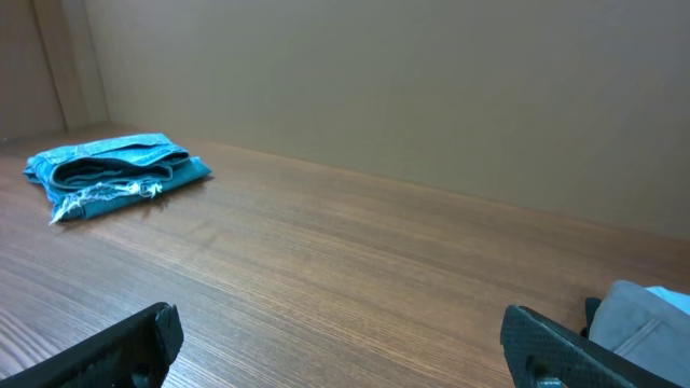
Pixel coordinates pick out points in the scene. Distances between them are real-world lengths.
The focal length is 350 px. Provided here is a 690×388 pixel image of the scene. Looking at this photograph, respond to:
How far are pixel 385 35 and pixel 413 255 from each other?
0.356m

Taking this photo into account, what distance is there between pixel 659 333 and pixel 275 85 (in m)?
0.648

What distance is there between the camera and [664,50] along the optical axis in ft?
1.402

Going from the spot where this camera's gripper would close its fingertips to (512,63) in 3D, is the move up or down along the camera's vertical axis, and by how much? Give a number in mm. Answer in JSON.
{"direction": "up", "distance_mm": 222}

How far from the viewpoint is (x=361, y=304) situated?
0.356 meters

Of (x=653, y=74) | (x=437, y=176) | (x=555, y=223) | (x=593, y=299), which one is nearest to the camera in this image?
(x=593, y=299)

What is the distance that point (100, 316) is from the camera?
0.329 metres

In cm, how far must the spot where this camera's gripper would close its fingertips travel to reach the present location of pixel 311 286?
29.4

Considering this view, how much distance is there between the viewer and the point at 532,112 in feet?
1.690

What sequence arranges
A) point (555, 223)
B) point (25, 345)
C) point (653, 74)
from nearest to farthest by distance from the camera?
point (25, 345), point (653, 74), point (555, 223)

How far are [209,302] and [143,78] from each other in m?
0.705

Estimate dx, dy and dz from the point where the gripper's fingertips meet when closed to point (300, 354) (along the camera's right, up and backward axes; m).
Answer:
(-0.035, -0.104, -0.205)

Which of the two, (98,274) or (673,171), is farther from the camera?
(673,171)

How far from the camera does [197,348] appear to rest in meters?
0.300

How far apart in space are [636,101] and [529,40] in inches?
6.28

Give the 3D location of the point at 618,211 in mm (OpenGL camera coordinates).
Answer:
(413, -28, -517)

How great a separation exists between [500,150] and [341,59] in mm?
307

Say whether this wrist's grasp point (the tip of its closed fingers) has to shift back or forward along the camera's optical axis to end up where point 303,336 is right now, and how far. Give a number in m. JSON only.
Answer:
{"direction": "forward", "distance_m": 0.222}

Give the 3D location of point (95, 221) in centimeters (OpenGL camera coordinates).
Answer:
(-34.1, -4.0, -48.0)

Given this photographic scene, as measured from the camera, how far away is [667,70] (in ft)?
1.420

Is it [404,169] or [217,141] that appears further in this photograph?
[217,141]

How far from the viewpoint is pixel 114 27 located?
807 millimetres

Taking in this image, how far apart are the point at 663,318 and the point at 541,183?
27.8cm

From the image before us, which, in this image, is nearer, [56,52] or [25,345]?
[25,345]

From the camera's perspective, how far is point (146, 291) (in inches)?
14.21

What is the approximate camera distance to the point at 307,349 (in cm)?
30.5

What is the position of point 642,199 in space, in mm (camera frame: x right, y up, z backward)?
(432, -10, -498)
